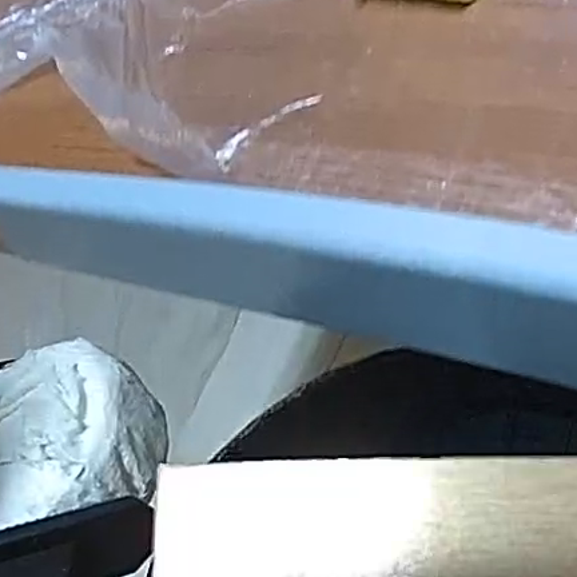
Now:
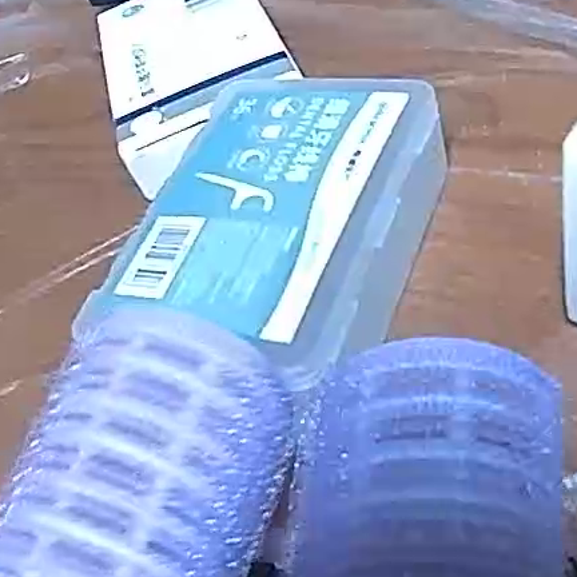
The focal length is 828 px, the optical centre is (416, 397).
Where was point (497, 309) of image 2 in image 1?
out of view
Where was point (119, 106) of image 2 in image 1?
out of view
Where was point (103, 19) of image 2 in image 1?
out of view
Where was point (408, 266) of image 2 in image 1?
out of view
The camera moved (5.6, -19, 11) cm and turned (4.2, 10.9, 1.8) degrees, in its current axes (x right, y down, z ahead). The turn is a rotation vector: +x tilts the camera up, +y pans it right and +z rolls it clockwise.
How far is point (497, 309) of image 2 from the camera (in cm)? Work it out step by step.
Same point in image 1: out of view, so can't triangulate
Estimated depth: about 17.2 cm
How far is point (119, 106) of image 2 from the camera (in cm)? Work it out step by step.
Same point in image 1: out of view, so can't triangulate
Estimated depth: about 21.2 cm
